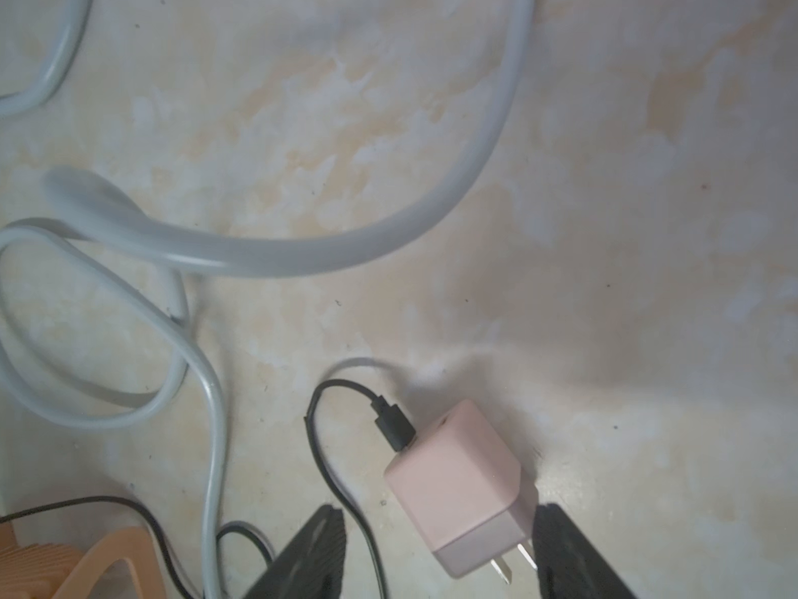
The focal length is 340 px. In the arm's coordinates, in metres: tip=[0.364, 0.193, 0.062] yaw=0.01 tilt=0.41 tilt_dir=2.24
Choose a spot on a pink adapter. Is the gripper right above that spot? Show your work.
Pink adapter: at (458, 485)
Spot straight below the gripper: (455, 464)
Gap right in the picture ≈ 0.001 m
Gap up in the picture ≈ -0.006 m
Picture right, in the arm's axes = (cos(yaw), sin(yaw)) = (cos(0.01), sin(0.01)) = (1.000, 0.010)
Picture up, in the arm's axes = (-sin(yaw), cos(yaw)) = (-0.010, 1.000)
Move = gap right × picture right + gap up × picture up = 0.001 × (1.000, 0.010) + (-0.006) × (-0.010, 1.000) = (0.001, -0.006) m
Target = tip + move = (0.364, 0.193) + (0.001, -0.006) = (0.365, 0.187) m
Distance to move = √(0.001² + (-0.006)²) = 0.006 m
Lined up (within 0.02 m)? 0.006 < 0.02, so yes
